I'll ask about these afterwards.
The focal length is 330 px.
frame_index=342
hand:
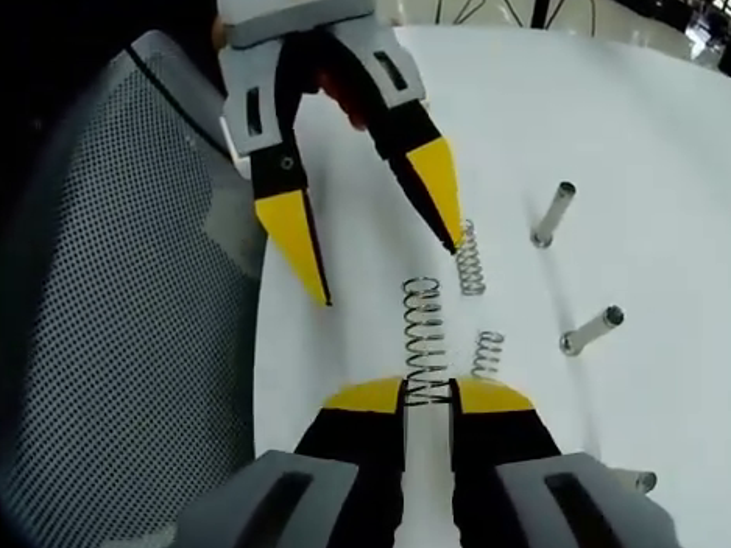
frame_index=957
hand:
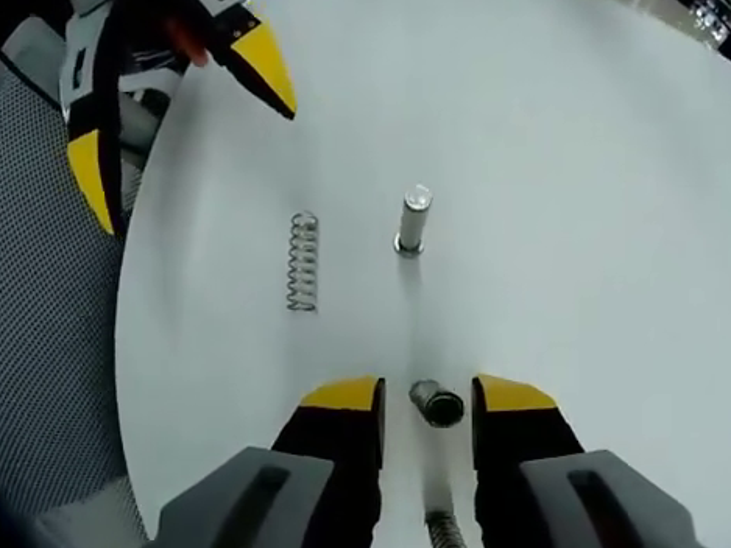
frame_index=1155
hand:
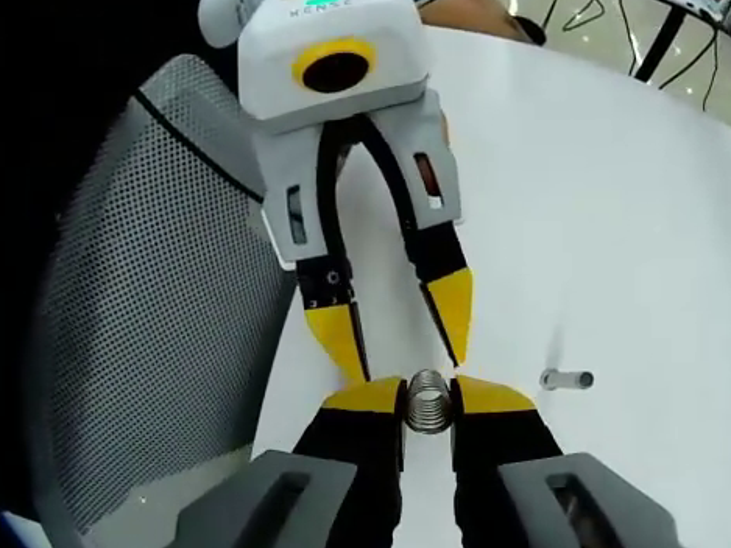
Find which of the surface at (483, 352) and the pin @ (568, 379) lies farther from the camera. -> the surface at (483, 352)
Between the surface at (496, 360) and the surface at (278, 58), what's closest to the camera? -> the surface at (278, 58)
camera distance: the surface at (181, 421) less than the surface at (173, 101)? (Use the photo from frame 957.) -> yes
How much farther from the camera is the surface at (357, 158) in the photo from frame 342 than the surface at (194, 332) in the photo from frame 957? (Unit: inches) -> 3.9 inches
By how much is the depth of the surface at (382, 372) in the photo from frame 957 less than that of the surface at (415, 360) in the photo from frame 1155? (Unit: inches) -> 2.4 inches
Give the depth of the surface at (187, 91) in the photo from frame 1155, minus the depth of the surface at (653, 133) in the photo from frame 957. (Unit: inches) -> -1.6 inches
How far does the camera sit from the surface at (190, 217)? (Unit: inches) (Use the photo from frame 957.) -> 7.9 inches
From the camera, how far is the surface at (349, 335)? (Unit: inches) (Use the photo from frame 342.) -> 8.2 inches
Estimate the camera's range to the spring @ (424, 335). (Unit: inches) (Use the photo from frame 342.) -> 7.9 inches
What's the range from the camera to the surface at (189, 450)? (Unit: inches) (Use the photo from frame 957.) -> 6.4 inches
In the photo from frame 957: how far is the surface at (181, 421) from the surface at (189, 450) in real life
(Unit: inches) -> 0.8 inches
